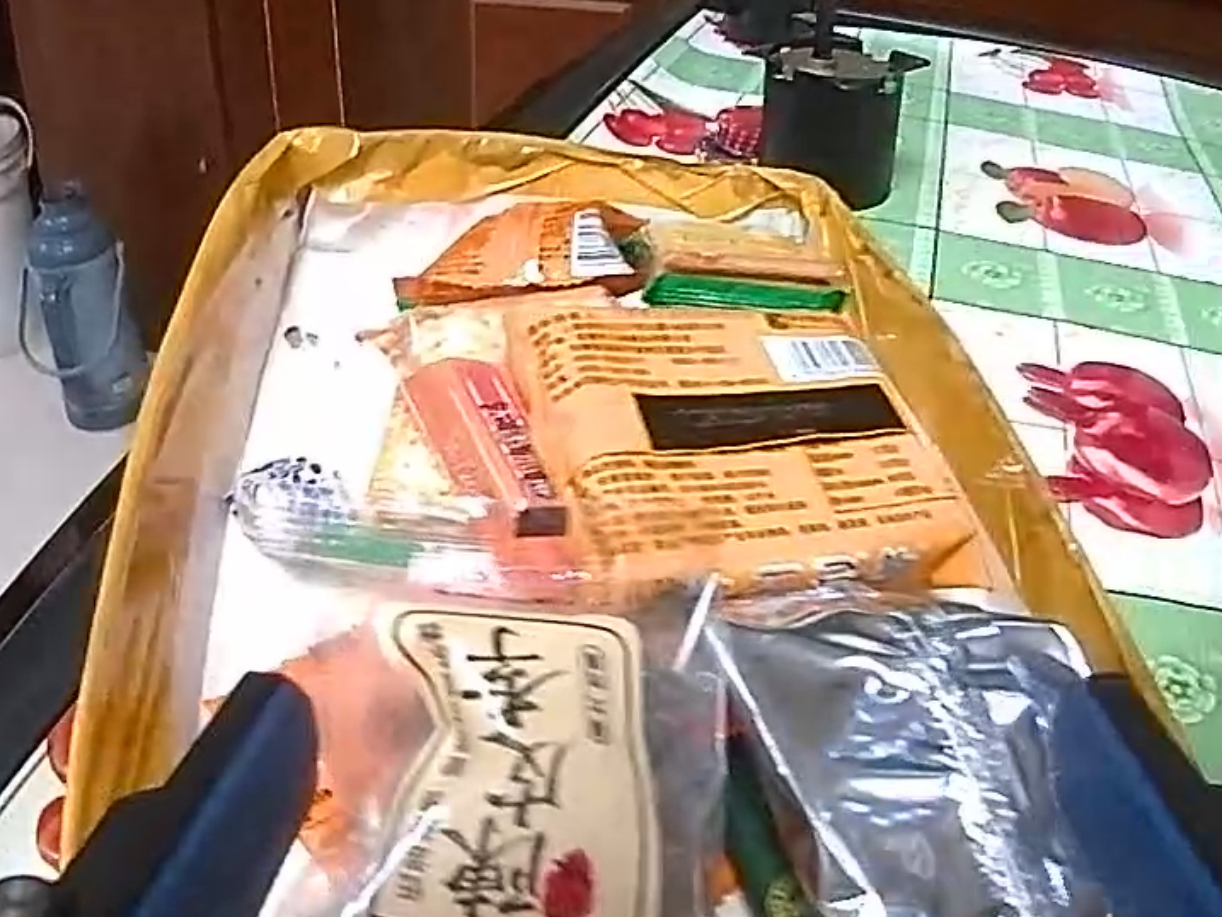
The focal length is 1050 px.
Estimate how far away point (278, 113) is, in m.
1.41
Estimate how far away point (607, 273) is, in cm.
26.8
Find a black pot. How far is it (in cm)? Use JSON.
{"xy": [832, 111], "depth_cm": 40.6}
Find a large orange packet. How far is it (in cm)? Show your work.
Location: (743, 444)
Edge pixels: (534, 441), (928, 441)
Size in the image = 928 - 534 = 394 px
Actual size ≈ 8.5 cm
Distance from the camera = focal length × actual size / size in the image = 1050 × 8.5 / 394 = 22.7 cm
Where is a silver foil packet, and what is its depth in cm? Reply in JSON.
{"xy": [914, 817], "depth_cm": 15.5}
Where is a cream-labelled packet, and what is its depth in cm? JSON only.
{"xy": [508, 817], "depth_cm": 13.0}
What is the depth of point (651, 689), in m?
0.16
